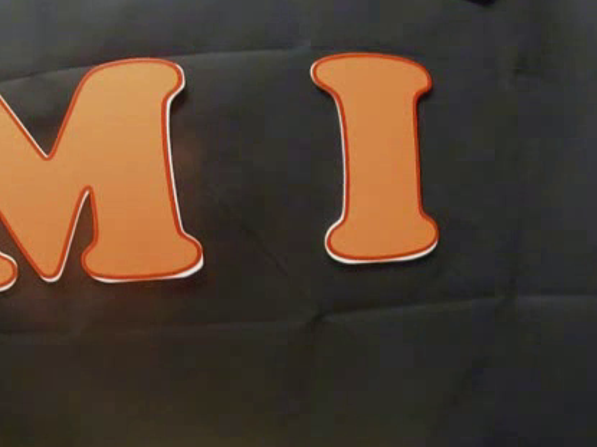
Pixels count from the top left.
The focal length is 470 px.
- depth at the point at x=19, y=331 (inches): 19.4
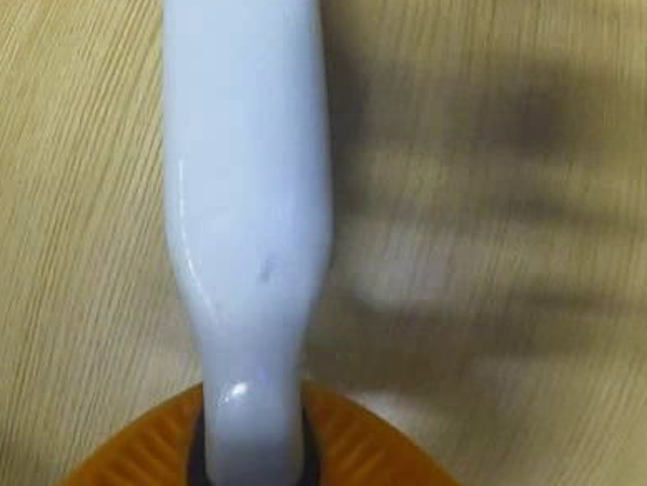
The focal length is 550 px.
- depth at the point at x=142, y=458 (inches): 4.1
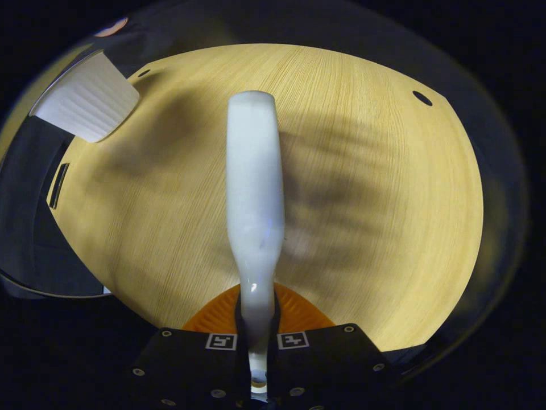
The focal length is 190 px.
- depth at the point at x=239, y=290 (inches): 4.7
